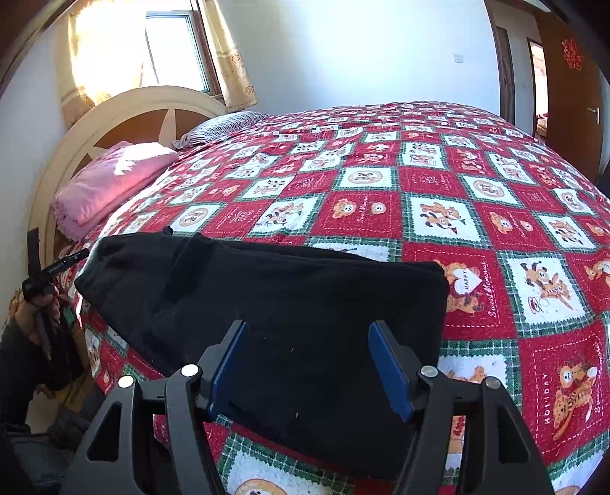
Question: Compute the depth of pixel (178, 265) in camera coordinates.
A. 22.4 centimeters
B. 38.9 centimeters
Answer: A.

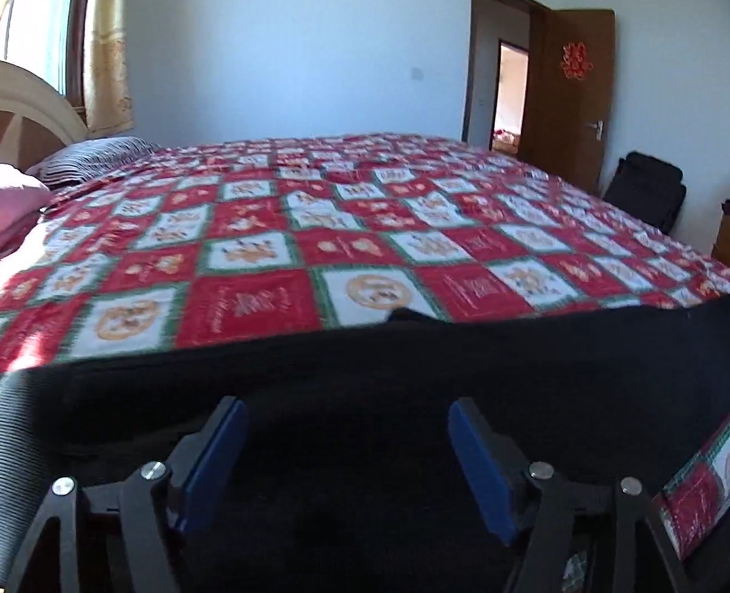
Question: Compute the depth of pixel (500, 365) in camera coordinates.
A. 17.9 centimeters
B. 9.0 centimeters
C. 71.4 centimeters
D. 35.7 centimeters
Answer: A.

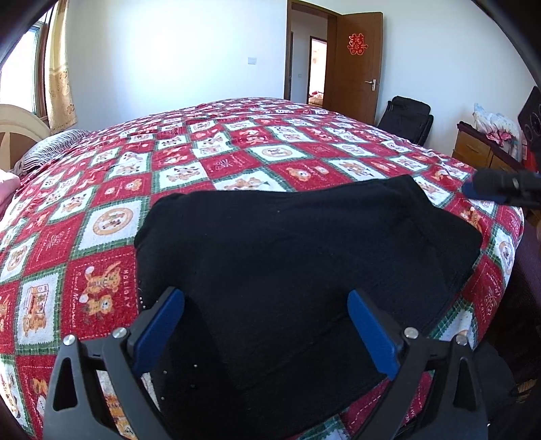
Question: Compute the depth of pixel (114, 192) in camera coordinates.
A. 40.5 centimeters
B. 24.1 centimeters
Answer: B.

